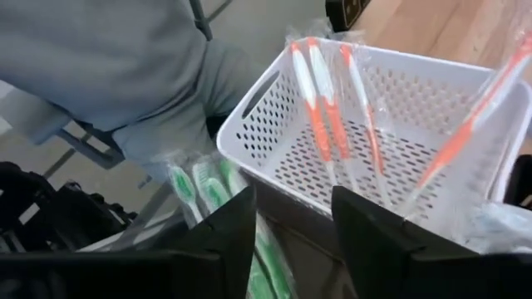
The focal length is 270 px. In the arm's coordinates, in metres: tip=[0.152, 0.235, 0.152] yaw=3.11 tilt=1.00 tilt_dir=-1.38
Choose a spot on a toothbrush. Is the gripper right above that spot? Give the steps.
Toothbrush: at (344, 49)
Where the gripper would land: (337, 268)
Gap right in the image ≈ 0.041 m
Gap up in the image ≈ 0.164 m
Image right, in the arm's axes = (cos(yaw), sin(yaw)) = (cos(3.11), sin(3.11)) = (-1.000, 0.032)
Image up, in the arm's axes = (-sin(yaw), cos(yaw)) = (-0.032, -1.000)
Move = gap right * image right + gap up * image up = 0.041 * (-1.000, 0.032) + 0.164 * (-0.032, -1.000) = (-0.046, -0.163) m
Target = tip + move = (0.152, 0.235) + (-0.046, -0.163) = (0.106, 0.072) m
Distance to move = sqrt((-0.046)^2 + (-0.163)^2) = 0.169 m
Lined up (within 0.02 m)? 0.169 >= 0.02, so no
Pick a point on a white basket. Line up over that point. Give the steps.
White basket: at (426, 85)
Where the gripper would land: (337, 268)
Gap right in the image ≈ 0.099 m
Gap up in the image ≈ 0.125 m
Image right, in the arm's axes = (cos(yaw), sin(yaw)) = (cos(3.11), sin(3.11)) = (-1.000, 0.032)
Image up, in the arm's axes = (-sin(yaw), cos(yaw)) = (-0.032, -1.000)
Move = gap right * image right + gap up * image up = 0.099 * (-1.000, 0.032) + 0.125 * (-0.032, -1.000) = (-0.103, -0.122) m
Target = tip + move = (0.152, 0.235) + (-0.103, -0.122) = (0.049, 0.113) m
Distance to move = sqrt((-0.103)^2 + (-0.122)^2) = 0.160 m
Already lined up (within 0.02 m)? 0.160 >= 0.02, so no
